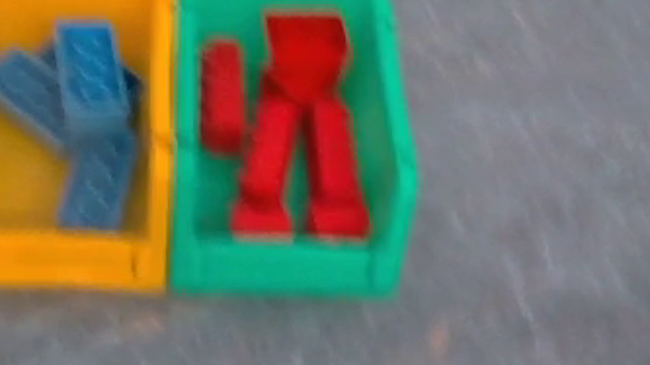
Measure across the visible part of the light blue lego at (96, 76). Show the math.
Real size: about 3.2 cm
Endpoints: (62, 82), (121, 72)
Size in the image = sqrt((121 - 62)^2 + (82 - 72)^2) = 60 px
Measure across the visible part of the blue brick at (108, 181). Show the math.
Real size: about 3.2 cm
Endpoints: (71, 173), (130, 187)
Size in the image = sqrt((130 - 71)^2 + (187 - 173)^2) = 61 px
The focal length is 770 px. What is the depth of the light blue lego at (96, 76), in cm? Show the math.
Distance from the camera = focal length * real size / size in the image = 770 * 3.2 / 60 = 41.1 cm
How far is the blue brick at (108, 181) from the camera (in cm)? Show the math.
Distance from the camera = focal length * real size / size in the image = 770 * 3.2 / 61 = 40.4 cm
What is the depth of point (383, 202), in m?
0.409
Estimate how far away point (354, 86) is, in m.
0.462
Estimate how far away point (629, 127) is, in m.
0.543
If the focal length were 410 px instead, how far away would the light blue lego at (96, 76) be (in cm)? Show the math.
Distance from the camera = focal length * real size / size in the image = 410 * 3.2 / 60 = 21.9 cm
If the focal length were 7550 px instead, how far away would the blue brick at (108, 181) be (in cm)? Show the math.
Distance from the camera = focal length * real size / size in the image = 7550 * 3.2 / 61 = 396.1 cm
